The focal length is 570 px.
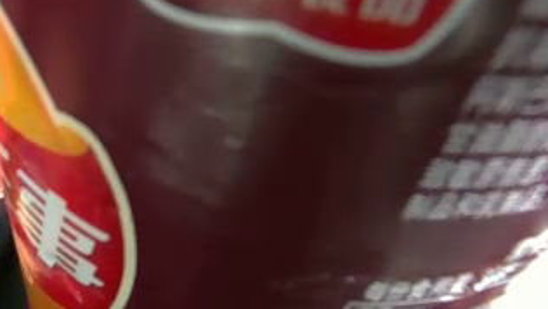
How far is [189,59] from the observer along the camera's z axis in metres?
0.042

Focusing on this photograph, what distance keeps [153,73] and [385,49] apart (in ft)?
0.055

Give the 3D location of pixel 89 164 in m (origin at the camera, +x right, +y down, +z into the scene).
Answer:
(-0.017, 0.001, 0.049)

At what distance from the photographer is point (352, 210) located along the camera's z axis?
0.049 metres

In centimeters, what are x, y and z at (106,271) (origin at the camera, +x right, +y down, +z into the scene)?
(-1.7, 1.2, 5.6)

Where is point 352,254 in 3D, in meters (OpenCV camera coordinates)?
(0.007, 0.009, 0.052)

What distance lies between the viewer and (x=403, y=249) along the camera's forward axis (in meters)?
0.053

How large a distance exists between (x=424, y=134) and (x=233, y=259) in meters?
0.020

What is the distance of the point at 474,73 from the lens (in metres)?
0.043

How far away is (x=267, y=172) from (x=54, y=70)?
1.9 centimetres

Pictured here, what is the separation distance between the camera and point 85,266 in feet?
0.186

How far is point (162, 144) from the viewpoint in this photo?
0.046 metres

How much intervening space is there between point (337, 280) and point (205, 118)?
0.067 ft

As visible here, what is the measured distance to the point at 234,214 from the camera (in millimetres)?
49

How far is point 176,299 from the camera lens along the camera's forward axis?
56 millimetres

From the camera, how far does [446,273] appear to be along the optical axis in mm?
56
